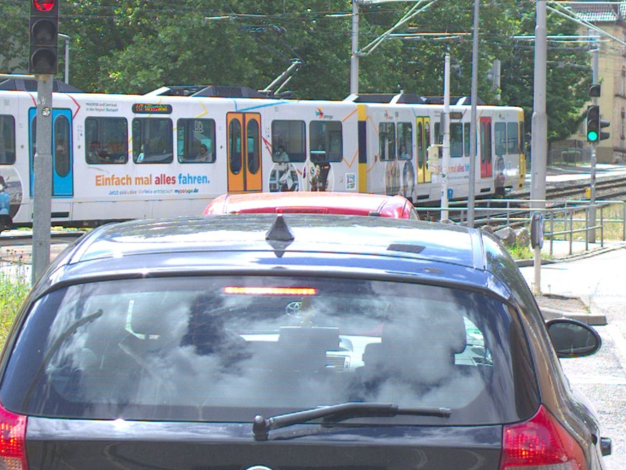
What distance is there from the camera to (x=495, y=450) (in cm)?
444

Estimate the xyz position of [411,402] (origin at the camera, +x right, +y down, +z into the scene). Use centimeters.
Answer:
(23, 39, 492)

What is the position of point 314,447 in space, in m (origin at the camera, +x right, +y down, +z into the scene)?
(0.00, 0.44, 4.39)

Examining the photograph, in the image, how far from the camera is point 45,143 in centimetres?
4775

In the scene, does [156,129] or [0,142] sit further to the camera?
[156,129]

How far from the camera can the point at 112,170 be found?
49.6 m

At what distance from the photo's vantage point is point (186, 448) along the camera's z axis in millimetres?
4442

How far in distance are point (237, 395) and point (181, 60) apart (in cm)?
6722

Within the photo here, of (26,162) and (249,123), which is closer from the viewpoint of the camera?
(26,162)

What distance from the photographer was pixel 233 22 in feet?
231

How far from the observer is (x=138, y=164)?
50.4 metres

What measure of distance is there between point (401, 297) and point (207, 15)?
6646 centimetres

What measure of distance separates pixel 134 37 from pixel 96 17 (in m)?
3.29

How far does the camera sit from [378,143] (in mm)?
58343

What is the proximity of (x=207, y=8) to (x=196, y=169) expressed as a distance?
68.2ft

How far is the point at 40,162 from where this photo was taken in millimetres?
47602

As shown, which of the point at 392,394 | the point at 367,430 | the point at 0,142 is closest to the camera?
the point at 367,430

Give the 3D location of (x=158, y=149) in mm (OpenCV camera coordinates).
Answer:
(-3806, -2075, 50898)

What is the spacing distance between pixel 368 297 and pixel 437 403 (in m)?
0.43

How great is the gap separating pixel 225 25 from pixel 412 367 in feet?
213

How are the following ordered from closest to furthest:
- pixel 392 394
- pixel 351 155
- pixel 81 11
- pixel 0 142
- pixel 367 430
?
1. pixel 367 430
2. pixel 392 394
3. pixel 0 142
4. pixel 351 155
5. pixel 81 11

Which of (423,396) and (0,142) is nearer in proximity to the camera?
(423,396)

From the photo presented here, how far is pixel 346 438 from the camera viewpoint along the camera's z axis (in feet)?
14.3
